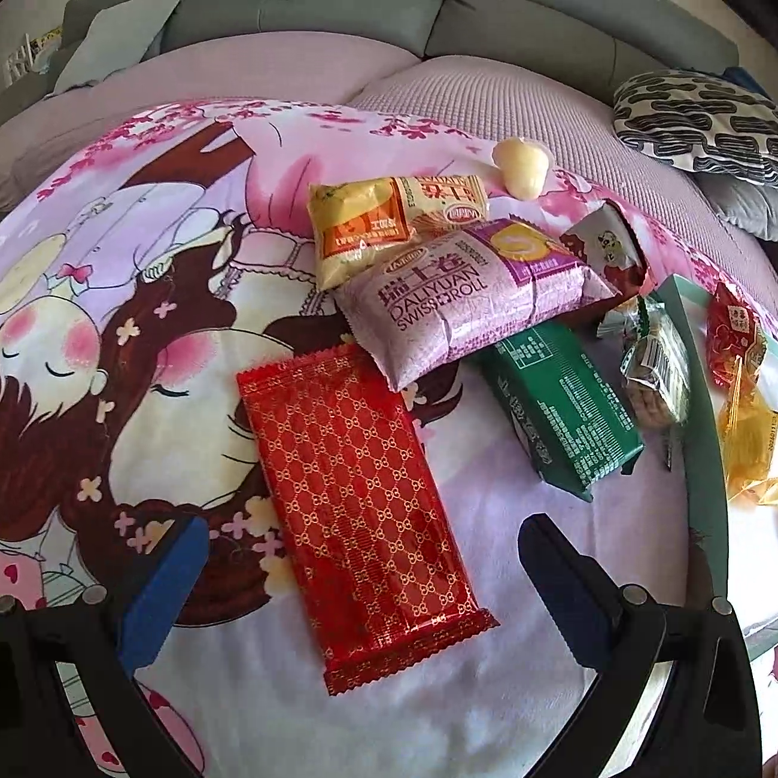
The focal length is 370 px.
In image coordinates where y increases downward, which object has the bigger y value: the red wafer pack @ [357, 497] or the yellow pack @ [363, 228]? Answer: The red wafer pack
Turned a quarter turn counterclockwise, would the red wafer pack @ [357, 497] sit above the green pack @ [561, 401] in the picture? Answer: No
